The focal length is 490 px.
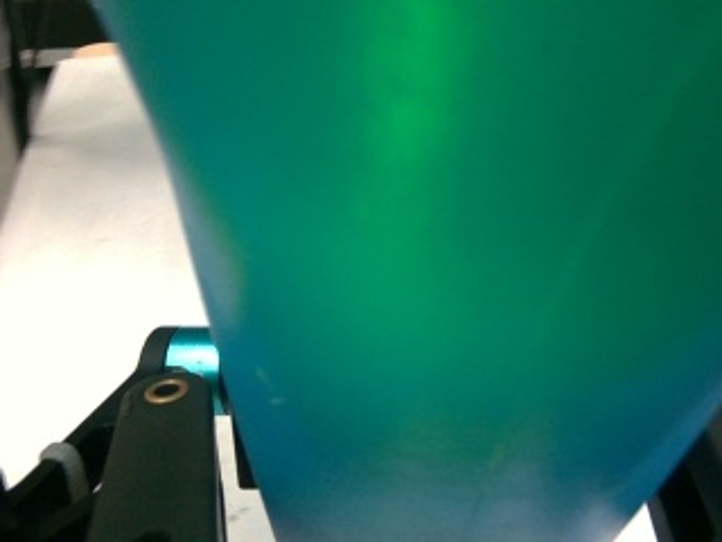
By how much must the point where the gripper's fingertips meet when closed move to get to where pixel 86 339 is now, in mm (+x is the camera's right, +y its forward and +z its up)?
(-145, 131, -28)

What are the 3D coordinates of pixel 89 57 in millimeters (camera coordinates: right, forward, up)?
(-267, 479, 210)

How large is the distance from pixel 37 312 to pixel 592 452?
27.7cm

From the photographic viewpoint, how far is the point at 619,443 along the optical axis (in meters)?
0.06

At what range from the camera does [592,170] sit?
0.04m

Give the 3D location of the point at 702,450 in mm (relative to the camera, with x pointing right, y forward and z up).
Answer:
(47, 67, -25)

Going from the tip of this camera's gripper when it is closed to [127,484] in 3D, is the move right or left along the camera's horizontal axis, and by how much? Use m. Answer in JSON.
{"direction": "left", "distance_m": 0.036}

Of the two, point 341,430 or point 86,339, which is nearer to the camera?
point 341,430

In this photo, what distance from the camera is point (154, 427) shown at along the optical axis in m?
0.07

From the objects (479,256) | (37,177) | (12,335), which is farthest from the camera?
(37,177)

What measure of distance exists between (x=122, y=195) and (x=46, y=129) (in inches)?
4.77

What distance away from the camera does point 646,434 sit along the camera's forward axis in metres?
0.06

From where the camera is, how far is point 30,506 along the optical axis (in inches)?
2.67

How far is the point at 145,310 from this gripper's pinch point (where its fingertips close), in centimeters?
19.0

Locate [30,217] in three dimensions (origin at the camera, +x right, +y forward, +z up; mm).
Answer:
(-209, 307, 34)

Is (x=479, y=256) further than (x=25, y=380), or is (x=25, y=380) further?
(x=25, y=380)

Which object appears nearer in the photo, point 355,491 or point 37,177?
point 355,491

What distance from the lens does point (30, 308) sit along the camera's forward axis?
256 millimetres

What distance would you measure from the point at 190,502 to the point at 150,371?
1.41 inches

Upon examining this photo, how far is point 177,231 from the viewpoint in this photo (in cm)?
30.2

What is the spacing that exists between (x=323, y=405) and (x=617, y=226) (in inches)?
1.50

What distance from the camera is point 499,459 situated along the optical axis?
6.2cm

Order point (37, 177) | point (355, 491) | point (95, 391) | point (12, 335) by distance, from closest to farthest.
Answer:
1. point (355, 491)
2. point (95, 391)
3. point (12, 335)
4. point (37, 177)

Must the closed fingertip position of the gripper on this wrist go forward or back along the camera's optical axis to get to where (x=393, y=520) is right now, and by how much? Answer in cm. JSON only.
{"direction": "back", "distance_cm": 4.2}

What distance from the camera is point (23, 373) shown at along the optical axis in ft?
0.75
